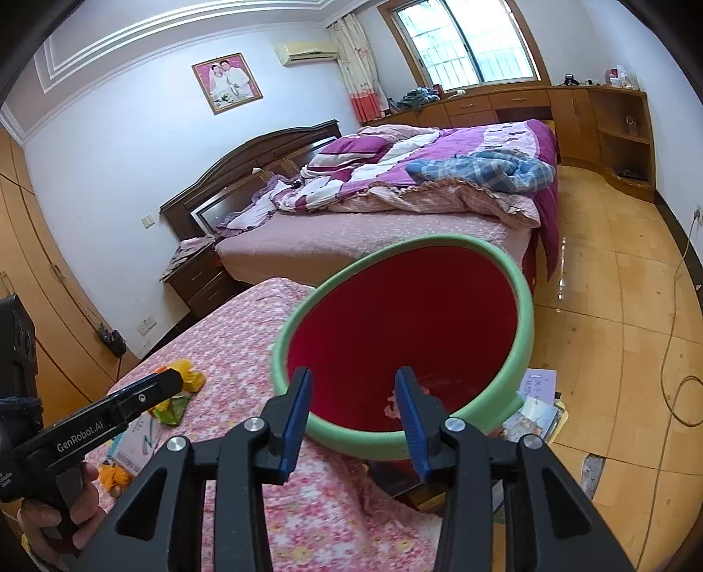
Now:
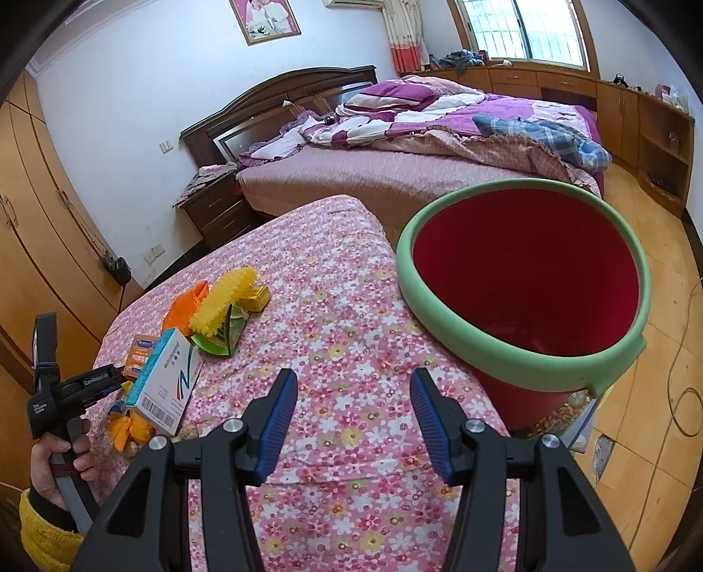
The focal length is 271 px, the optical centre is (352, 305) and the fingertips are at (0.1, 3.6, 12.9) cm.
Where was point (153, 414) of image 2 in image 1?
[125, 464]
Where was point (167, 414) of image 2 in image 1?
[136, 464]
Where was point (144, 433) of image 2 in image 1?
[124, 478]
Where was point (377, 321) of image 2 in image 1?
[257, 400]
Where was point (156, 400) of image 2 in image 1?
[127, 454]
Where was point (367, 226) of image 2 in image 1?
[279, 312]
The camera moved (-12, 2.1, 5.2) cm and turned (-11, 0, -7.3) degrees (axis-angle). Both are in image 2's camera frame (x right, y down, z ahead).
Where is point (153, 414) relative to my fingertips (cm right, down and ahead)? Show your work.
Match in image 1: (125, 464)
Lens distortion: too large to triangulate
Depth by eye ≈ 16.1 cm
Right of the camera ≈ -16.1 cm
Down from the camera ≈ 8.7 cm
From the fingertips = (right, down, depth) − fingertips = (-16.1, 8.7, 16.1) − (0.1, 3.6, 12.9) = (-16.2, 5.1, 3.2) cm
Between the fingers? no
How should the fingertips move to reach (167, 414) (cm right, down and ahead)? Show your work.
Match in image 1: (136, 464)
Lens distortion: too large to triangulate
Depth by eye ≈ 17.7 cm
Right of the camera ≈ -15.8 cm
Down from the camera ≈ 9.2 cm
From the fingertips = (right, down, depth) − fingertips = (-15.8, 9.2, 17.7) − (0.1, 3.6, 12.9) = (-15.9, 5.6, 4.8) cm
Between the fingers? no
